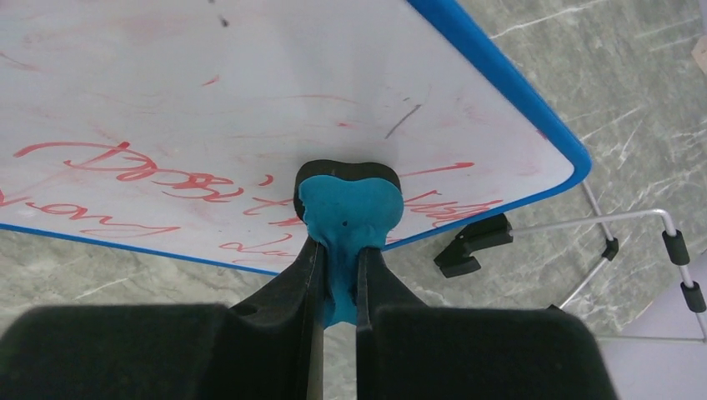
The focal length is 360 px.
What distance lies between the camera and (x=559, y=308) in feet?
1.245

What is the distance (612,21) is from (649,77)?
0.080m

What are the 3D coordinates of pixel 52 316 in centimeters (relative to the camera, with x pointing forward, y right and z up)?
(3.5, -3.0, -1.1)

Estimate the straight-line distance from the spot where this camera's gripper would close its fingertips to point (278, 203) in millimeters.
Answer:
42

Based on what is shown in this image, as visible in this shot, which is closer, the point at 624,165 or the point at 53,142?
the point at 53,142

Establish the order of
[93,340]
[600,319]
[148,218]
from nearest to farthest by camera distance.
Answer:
1. [93,340]
2. [148,218]
3. [600,319]

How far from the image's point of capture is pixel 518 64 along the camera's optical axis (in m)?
0.304

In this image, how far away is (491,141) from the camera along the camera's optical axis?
124 mm

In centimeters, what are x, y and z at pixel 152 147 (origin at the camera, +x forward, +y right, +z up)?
(12.8, -7.4, 1.8)

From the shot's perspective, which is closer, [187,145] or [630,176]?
[187,145]

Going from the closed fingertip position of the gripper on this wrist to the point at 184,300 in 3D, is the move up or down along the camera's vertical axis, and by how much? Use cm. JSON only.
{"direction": "down", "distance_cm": 5.3}

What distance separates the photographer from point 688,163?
0.410 m

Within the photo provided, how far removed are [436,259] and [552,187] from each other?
0.175 m

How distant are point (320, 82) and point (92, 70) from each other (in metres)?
0.062

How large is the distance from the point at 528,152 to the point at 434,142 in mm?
34

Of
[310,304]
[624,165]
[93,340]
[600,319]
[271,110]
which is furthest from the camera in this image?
[600,319]

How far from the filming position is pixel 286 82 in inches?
4.10

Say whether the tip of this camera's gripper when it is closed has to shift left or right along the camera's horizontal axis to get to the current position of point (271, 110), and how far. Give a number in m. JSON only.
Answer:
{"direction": "left", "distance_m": 0.022}

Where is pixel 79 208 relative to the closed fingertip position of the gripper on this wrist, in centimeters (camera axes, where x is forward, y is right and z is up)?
(1.5, -12.3, 1.4)

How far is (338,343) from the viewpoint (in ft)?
0.990

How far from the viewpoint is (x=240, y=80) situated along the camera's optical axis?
10.3cm

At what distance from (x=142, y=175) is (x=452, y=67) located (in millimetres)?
124

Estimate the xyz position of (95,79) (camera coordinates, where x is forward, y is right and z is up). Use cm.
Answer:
(10.1, -7.4, 3.3)

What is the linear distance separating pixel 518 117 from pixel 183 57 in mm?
100

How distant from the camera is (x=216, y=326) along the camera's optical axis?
39mm

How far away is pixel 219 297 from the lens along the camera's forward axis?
0.259 m
